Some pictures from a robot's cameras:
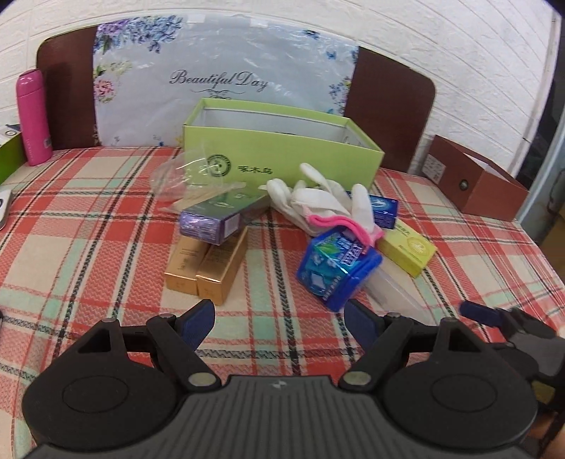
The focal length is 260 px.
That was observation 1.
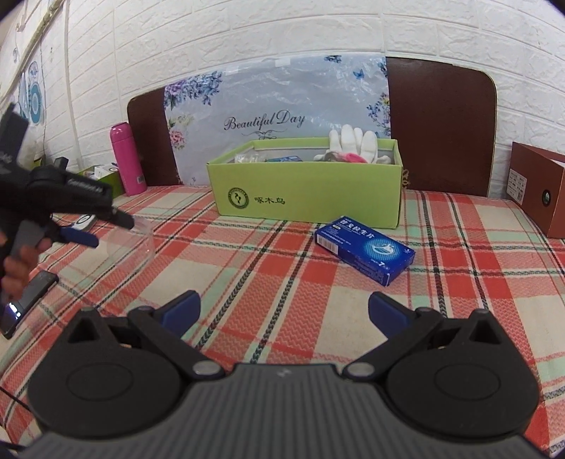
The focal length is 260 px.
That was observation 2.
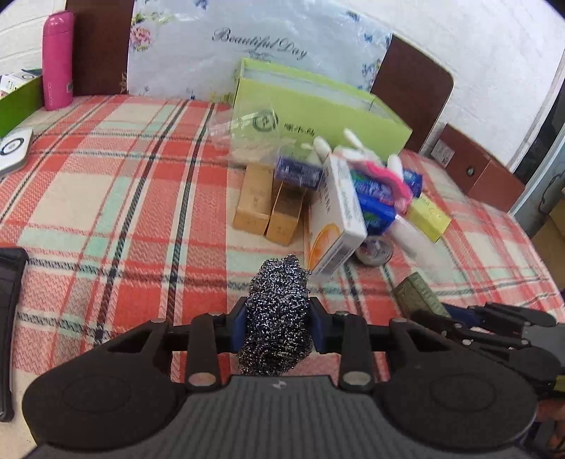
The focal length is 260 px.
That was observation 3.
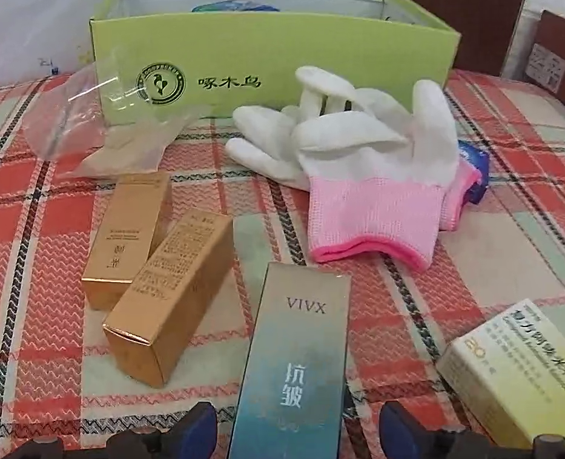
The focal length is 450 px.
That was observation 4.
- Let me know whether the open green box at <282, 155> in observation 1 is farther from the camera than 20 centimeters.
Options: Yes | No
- Yes
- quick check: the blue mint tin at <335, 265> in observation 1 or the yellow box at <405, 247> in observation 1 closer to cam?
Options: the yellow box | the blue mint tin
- the blue mint tin
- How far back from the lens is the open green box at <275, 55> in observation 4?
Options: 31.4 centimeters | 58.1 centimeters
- 31.4 centimeters
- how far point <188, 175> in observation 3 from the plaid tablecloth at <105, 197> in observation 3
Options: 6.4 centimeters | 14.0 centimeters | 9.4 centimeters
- 9.4 centimeters
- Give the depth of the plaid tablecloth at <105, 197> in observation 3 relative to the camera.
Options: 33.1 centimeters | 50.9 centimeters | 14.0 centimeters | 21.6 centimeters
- 21.6 centimeters
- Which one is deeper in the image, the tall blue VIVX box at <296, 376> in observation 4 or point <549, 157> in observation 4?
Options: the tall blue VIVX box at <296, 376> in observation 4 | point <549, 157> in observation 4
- point <549, 157> in observation 4
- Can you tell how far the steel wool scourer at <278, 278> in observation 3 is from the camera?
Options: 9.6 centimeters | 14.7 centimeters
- 14.7 centimeters
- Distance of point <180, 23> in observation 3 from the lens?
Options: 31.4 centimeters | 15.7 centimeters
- 31.4 centimeters
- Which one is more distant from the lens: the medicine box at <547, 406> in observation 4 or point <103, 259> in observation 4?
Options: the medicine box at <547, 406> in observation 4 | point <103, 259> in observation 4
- point <103, 259> in observation 4
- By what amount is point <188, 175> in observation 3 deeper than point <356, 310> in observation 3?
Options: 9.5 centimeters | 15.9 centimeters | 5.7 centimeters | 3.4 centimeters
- 5.7 centimeters
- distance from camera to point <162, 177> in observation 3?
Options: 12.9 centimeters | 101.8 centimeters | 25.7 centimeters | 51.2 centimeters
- 25.7 centimeters
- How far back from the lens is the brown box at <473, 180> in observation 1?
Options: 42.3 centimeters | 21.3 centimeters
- 42.3 centimeters
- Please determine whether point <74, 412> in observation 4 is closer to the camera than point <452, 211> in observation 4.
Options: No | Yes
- Yes
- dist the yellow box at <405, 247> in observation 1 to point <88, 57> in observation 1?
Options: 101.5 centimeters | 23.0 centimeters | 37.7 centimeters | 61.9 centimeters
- 61.9 centimeters
